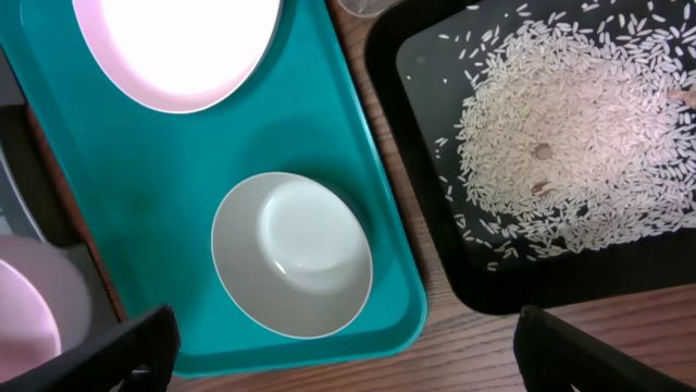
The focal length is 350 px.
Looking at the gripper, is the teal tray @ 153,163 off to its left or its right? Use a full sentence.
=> Compared with the jaws, the teal tray @ 153,163 is off to the left.
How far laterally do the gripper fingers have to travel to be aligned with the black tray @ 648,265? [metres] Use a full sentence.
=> Measured left/right from the fingertips, the black tray @ 648,265 sits 0.170 m right.
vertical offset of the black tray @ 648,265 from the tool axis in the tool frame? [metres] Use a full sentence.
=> The up/down move of the end effector in its own frame that lines it up with the black tray @ 648,265 is 0.046 m down.
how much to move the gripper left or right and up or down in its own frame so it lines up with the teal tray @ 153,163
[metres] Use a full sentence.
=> In the gripper's frame, pointing the fingers straight at the teal tray @ 153,163 calls for a shift of 0.175 m left and 0.036 m down.
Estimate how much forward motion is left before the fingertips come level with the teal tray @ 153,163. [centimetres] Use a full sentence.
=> For the fingertips to be even with the teal tray @ 153,163, the arm must advance 22.9 cm.
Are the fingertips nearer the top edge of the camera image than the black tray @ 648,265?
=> No.
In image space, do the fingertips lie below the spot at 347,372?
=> No.
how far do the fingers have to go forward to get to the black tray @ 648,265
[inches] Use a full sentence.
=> Along where the gripper points, the separation between its tips and the black tray @ 648,265 is 3.6 in.
